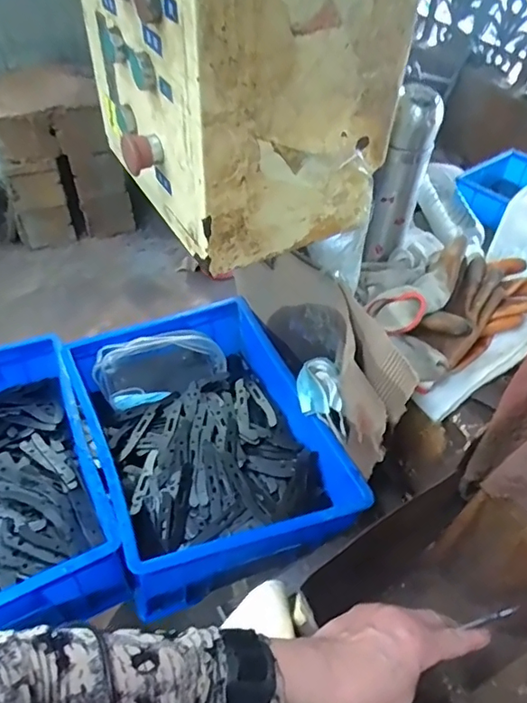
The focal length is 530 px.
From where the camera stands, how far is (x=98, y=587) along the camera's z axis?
24.63 inches

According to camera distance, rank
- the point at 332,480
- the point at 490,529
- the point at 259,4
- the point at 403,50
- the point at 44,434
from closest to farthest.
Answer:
the point at 259,4 → the point at 403,50 → the point at 490,529 → the point at 332,480 → the point at 44,434

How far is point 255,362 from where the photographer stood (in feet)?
2.946

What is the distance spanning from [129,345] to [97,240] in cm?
156.6

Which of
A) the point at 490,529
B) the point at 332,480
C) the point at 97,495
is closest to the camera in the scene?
the point at 490,529

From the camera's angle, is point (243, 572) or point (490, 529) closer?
point (490, 529)

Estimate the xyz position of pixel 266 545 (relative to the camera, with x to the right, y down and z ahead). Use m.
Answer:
(0.004, 0.227, 0.616)

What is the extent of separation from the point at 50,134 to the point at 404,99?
1699mm

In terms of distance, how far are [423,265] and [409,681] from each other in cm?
45.4

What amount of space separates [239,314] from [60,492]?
38.0cm

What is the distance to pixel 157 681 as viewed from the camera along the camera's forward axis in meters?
0.334

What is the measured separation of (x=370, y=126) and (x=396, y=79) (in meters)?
0.044

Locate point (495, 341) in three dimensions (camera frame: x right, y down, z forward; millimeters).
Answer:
(277, -12, 627)

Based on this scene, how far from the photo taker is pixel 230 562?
613 millimetres

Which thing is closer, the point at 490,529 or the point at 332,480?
the point at 490,529

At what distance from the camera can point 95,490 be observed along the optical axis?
2.065ft

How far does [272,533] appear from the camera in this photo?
0.610 metres

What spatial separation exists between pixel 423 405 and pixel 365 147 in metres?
0.284

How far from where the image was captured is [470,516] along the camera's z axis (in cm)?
57.0

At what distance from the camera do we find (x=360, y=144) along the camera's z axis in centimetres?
49.8

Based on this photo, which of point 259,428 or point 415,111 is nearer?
point 415,111

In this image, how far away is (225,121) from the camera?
1.338ft

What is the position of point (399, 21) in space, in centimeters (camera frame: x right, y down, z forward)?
(11.1, -27.0, 43.0)
